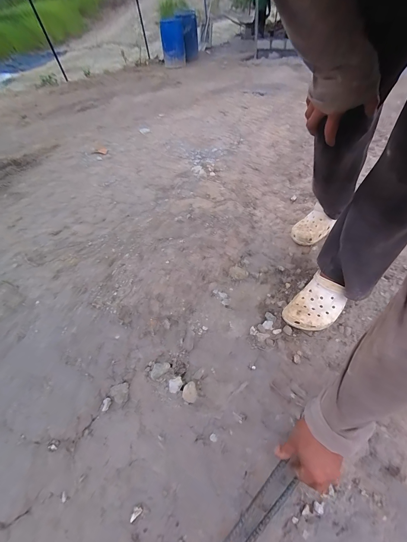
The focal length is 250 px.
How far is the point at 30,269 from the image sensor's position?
0.805 metres

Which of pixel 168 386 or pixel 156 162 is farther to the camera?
pixel 156 162

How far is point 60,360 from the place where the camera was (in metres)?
0.612

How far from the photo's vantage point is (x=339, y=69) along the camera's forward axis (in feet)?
1.350

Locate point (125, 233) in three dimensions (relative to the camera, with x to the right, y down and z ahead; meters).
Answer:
(-0.282, -0.138, 0.918)

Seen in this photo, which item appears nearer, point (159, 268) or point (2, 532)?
point (2, 532)

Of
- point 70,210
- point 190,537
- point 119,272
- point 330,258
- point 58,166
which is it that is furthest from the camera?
point 58,166

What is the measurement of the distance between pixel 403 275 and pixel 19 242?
1.220 meters

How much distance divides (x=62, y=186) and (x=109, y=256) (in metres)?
0.528

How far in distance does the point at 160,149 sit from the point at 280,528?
1.512 meters

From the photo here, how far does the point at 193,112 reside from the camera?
1.850 m

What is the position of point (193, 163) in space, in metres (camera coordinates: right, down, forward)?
(-0.048, -0.535, 1.255)

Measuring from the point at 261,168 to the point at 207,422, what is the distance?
1.169 m

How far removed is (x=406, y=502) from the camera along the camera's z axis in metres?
0.431

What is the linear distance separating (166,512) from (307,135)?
188.1cm

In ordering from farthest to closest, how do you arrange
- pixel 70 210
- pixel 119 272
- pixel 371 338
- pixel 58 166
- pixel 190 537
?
1. pixel 58 166
2. pixel 70 210
3. pixel 119 272
4. pixel 190 537
5. pixel 371 338

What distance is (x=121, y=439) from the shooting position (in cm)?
53.3

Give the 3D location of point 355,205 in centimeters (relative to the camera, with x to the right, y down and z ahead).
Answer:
(29.8, -12.8, 49.4)

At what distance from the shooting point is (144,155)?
1.330 metres

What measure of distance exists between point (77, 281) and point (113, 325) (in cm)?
19.7

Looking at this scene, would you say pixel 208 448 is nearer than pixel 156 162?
Yes

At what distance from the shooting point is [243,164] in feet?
4.072

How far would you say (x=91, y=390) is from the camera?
0.579m
